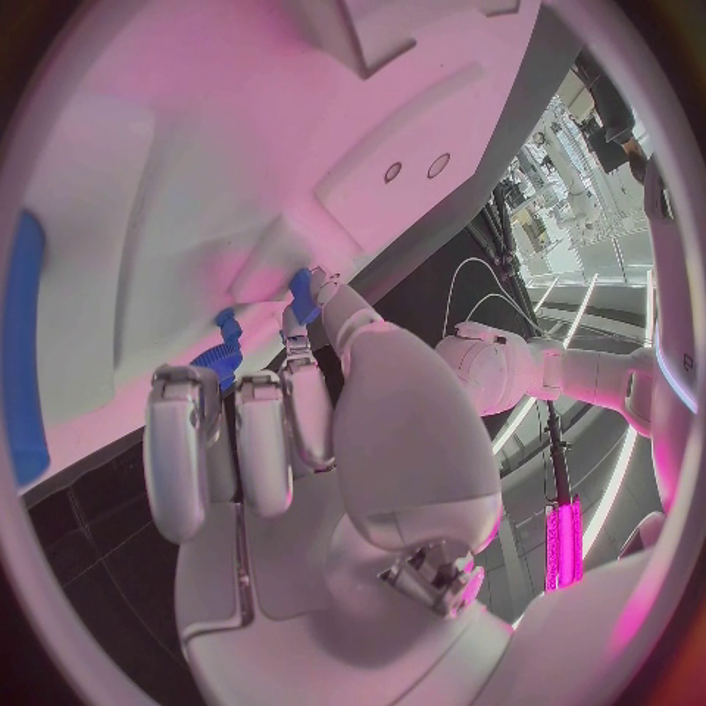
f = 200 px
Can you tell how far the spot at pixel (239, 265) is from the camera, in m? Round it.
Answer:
~0.10 m
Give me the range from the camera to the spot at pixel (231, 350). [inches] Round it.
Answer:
~6 in
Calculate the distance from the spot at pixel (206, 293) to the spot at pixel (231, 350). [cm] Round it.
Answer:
~7 cm
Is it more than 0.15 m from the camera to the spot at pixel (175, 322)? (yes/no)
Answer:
no
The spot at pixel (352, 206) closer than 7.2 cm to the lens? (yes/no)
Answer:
no
